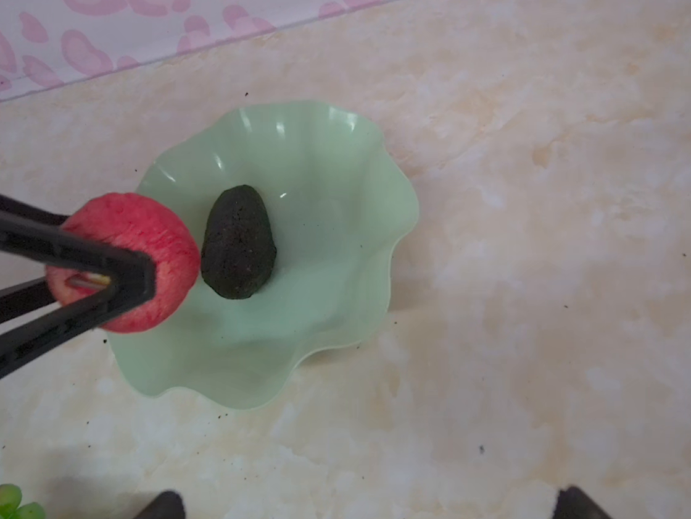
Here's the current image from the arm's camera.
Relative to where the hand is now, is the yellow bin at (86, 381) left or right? not in the image
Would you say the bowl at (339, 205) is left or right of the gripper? left
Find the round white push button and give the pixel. not in the image
